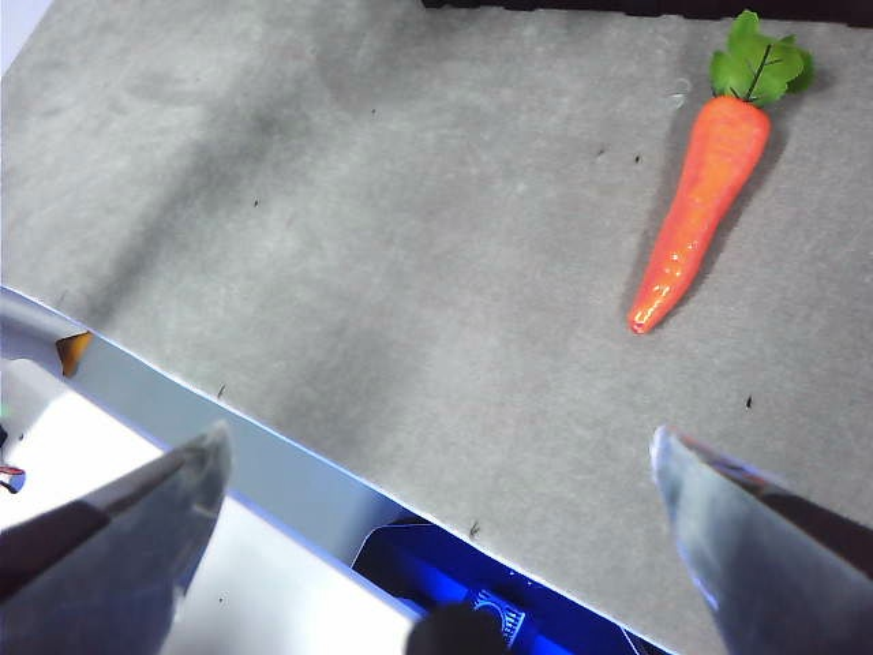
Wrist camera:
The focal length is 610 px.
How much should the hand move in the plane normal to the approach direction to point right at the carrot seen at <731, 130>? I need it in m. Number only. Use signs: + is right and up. [0.15, 0.05]
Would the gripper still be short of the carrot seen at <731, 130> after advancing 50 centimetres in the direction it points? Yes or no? No
